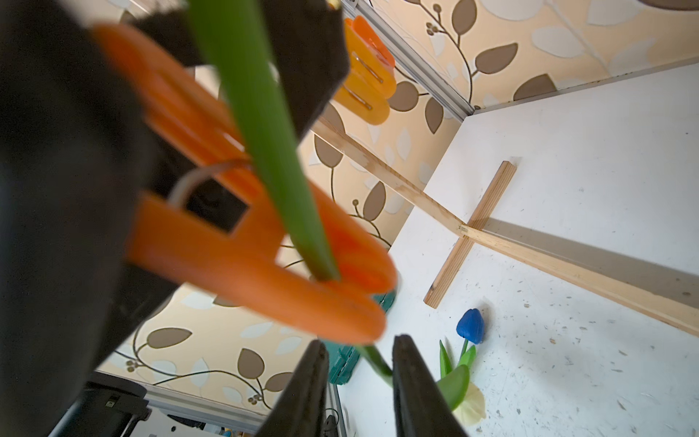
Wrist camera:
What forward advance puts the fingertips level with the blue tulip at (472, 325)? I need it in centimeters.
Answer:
17 cm
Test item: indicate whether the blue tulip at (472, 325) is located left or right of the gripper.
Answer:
right
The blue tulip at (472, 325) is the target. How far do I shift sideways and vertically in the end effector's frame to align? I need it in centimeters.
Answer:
right by 15 cm, down by 18 cm
